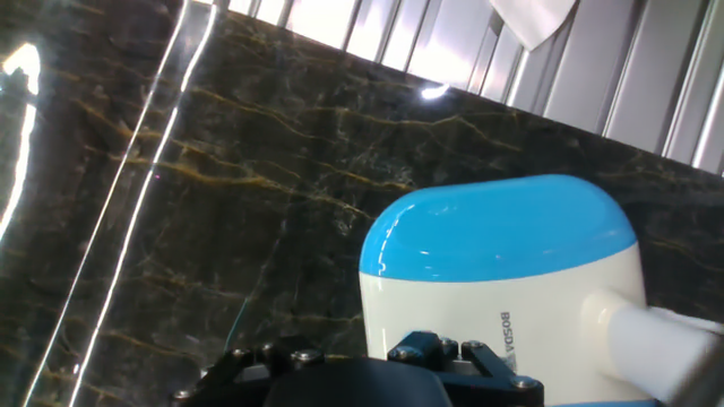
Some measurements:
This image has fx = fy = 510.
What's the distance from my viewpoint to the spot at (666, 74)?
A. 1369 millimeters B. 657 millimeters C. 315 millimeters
C. 315 millimeters
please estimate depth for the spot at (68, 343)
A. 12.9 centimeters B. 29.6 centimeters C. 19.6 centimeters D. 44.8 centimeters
B. 29.6 centimeters
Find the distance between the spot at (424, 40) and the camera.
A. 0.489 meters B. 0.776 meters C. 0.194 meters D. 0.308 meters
D. 0.308 meters
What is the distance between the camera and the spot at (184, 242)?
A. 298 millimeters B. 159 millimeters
A. 298 millimeters
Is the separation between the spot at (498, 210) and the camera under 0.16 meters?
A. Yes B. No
B. No
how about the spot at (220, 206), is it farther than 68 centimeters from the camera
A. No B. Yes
A. No
